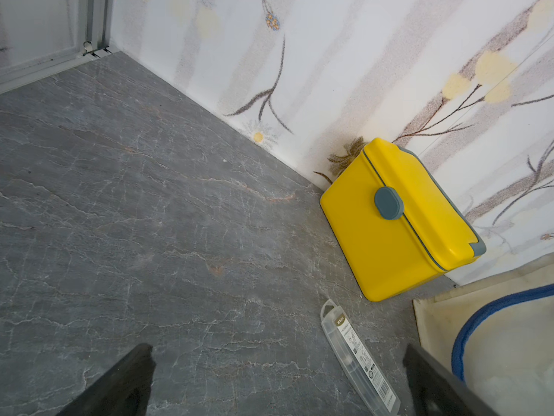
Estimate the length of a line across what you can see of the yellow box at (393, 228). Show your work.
Actual size ≈ 19.8 cm
Opposite edges: (346, 169), (432, 278)
Size in pixels = sqrt((432 - 346)^2 + (278 - 169)^2) = 139 px
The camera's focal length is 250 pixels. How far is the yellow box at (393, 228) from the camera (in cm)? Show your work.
Distance = focal length * actual size / size in pixels = 250 * 19.8 / 139 = 35.6 cm
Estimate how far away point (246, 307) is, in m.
0.279
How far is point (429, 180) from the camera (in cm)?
42.4
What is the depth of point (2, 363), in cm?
16.3
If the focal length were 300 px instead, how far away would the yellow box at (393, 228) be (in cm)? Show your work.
Distance = focal length * actual size / size in pixels = 300 * 19.8 / 139 = 42.7 cm
